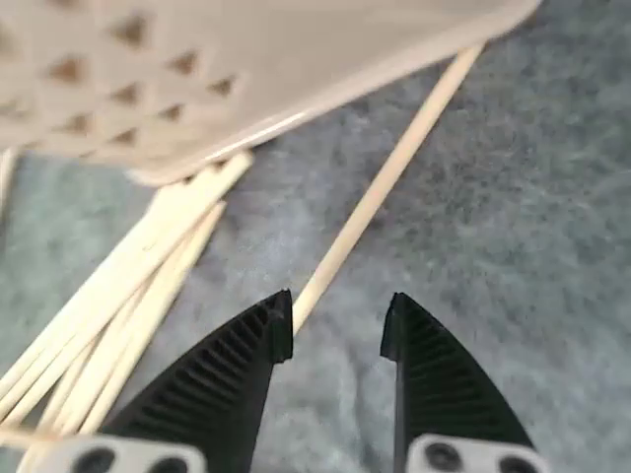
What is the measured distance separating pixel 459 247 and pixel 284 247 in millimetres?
57

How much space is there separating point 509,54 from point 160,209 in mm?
127

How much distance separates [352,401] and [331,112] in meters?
0.09

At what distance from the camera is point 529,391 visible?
0.13m

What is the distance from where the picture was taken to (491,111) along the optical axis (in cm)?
12.8

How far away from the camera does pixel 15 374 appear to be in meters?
0.19

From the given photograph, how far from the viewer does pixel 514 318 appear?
0.13 m

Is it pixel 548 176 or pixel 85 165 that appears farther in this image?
pixel 85 165

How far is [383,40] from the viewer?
125 mm

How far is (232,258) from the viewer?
15.7cm

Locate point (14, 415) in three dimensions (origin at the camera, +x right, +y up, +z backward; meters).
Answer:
(-0.135, -0.077, -0.192)

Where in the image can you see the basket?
(247,58)

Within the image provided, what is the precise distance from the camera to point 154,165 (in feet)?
0.50

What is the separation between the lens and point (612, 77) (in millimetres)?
118

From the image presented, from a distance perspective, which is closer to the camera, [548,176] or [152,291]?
[548,176]

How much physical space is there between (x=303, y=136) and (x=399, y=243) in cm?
4.8

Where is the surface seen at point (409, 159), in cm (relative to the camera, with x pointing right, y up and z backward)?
(2.6, 2.4, -13.6)
